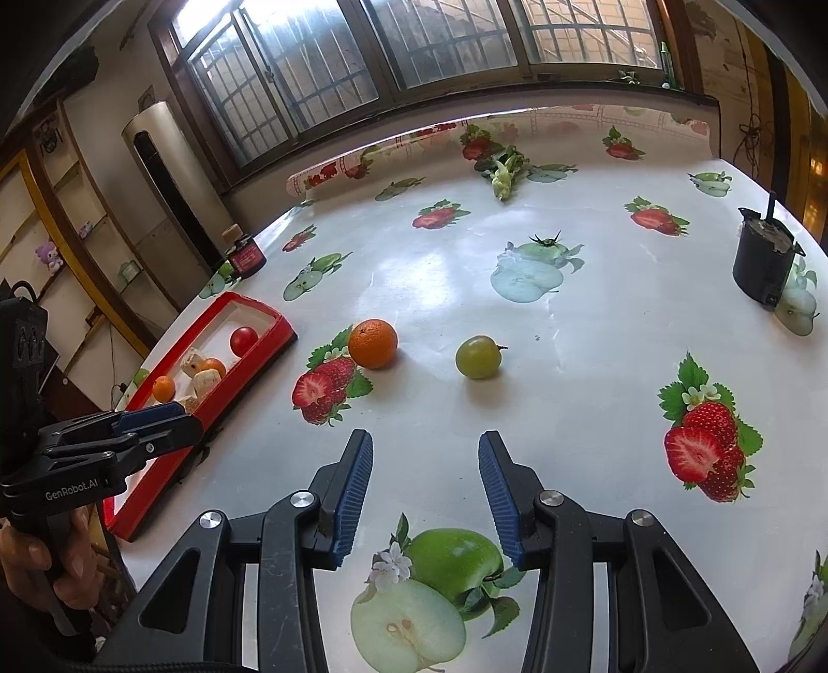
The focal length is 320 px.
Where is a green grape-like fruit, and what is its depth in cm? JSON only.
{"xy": [477, 356], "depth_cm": 18.7}
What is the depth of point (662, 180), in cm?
30.3
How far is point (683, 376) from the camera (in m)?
0.147
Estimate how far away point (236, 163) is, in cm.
165.2
